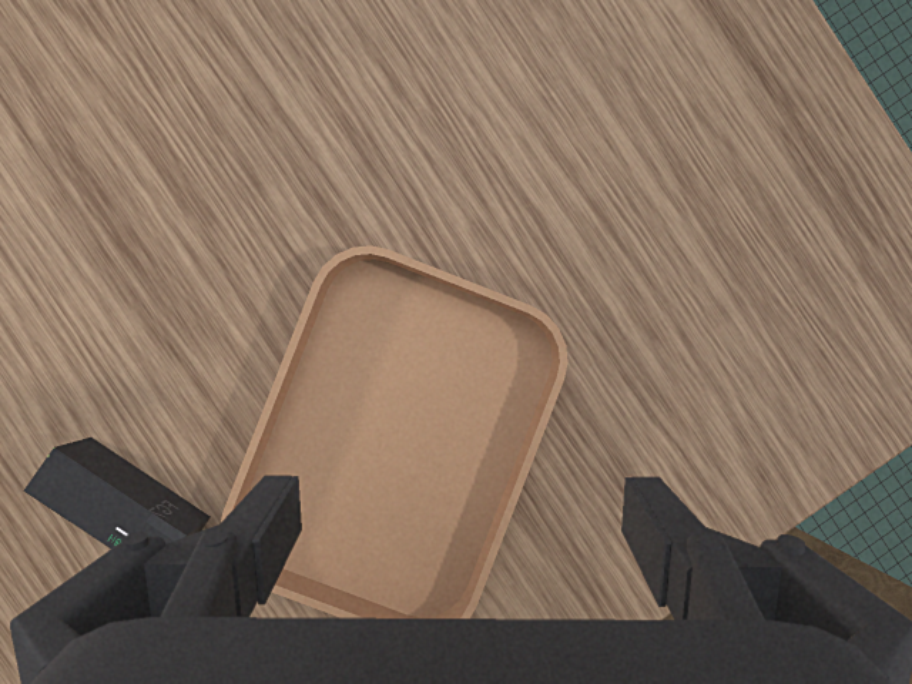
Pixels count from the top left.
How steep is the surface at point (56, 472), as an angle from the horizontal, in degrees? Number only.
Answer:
0
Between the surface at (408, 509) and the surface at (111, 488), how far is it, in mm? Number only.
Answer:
148
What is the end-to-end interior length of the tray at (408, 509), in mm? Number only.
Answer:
176
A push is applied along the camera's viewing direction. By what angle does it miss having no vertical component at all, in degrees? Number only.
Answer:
88
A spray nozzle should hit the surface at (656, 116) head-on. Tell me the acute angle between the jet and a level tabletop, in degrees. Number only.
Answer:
90
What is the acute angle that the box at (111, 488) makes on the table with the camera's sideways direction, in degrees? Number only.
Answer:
34
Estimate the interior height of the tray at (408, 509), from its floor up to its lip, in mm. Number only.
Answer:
20
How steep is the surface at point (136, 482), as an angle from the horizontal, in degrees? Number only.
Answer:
90
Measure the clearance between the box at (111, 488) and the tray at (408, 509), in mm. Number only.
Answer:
13
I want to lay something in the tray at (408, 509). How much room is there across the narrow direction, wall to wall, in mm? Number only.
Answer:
130
